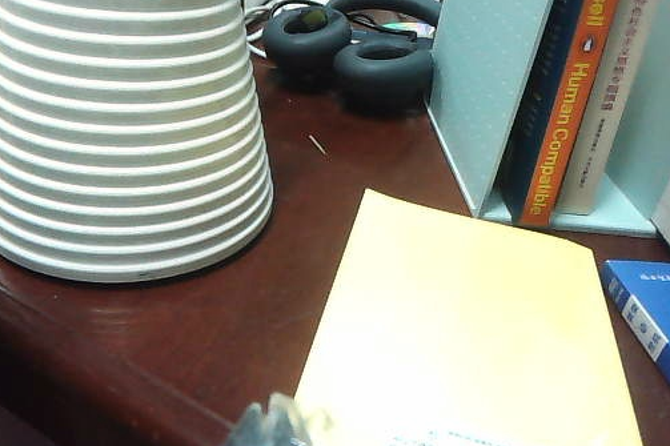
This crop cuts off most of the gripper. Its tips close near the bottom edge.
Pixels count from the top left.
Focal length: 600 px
What left-right shift would put the TCP in line with the tall white ribbed cone near 117,64, in mm? 83 mm to the left
How far past the fingertips, in the pointing direction, is the yellow paperback near 470,358, in mm? about 135 mm
Where's the yellow paperback near 470,358 relative to the claw, left or right? right
Looking at the image, how far left or right of the fingertips is the orange-spined book near 584,51, in mm? 148 mm to the right
Depth estimate for the tall white ribbed cone near 117,64, please. Give it in mm. about 268 mm
Please estimate how far the orange-spined book near 584,51 lies ahead of the gripper tips along its pointing axis. Give it in mm. about 257 mm
